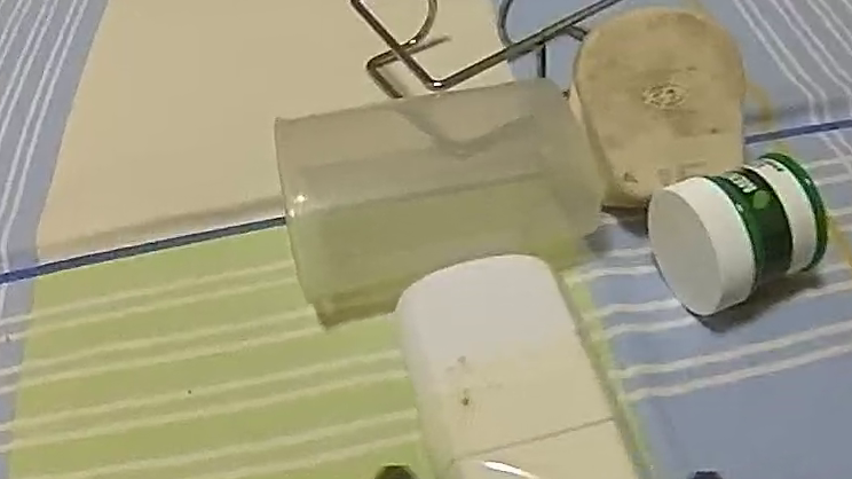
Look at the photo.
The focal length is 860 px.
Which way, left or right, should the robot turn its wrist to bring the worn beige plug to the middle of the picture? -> right
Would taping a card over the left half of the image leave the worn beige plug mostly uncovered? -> yes
